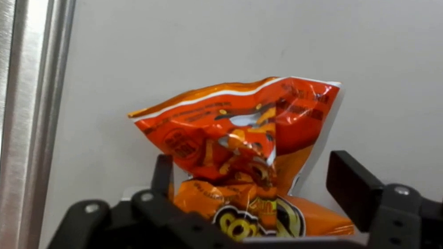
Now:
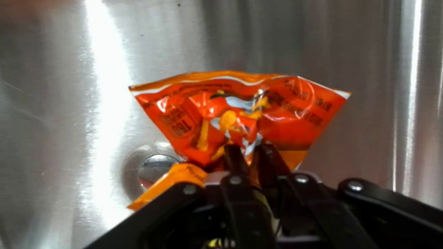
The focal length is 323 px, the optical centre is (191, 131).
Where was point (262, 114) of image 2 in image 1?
moved
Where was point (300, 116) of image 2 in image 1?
moved
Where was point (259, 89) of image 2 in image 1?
moved
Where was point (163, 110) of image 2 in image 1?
moved
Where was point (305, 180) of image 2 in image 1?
on the gripper
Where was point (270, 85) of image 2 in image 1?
moved
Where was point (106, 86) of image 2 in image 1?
out of view
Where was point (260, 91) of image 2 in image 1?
moved
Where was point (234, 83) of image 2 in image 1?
moved
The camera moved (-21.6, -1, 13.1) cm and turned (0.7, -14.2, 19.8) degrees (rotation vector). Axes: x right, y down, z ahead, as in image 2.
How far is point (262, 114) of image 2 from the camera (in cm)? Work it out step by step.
Same point in image 1: it moved, so can't triangulate
Depth ≈ 15.3 cm
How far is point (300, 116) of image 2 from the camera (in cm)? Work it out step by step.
Same point in image 1: it moved, so can't triangulate
Depth ≈ 15.3 cm
